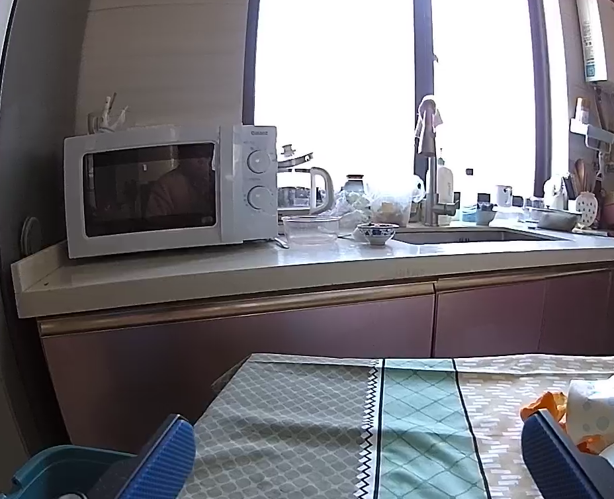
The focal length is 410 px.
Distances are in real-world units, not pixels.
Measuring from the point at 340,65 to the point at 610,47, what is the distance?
4.656ft

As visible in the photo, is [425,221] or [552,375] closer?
[552,375]

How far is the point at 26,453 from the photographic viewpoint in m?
0.500

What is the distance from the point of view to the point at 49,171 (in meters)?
0.793

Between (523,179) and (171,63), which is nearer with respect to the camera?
(171,63)

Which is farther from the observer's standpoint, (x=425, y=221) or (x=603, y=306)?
(x=425, y=221)

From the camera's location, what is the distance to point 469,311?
2.696ft

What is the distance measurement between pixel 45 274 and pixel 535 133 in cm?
202.7

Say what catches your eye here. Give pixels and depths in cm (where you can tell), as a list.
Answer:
- teal bin (55, 477): 36.5 cm
- white microwave (168, 189): 81.2 cm
- kitchen counter (234, 278): 66.7 cm
- sink (472, 235)

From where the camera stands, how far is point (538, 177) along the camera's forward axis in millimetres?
1757

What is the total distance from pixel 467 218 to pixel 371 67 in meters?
0.677

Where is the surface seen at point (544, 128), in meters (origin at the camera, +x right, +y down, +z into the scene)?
(1.147, -0.640, 1.718)

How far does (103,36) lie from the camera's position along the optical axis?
102.8 cm

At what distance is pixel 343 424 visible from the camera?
326mm

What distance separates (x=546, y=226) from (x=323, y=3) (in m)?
1.219

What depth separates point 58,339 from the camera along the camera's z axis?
591mm

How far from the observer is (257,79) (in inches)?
52.34

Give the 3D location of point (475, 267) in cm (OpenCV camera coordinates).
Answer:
(35.5, 3.3, 81.3)
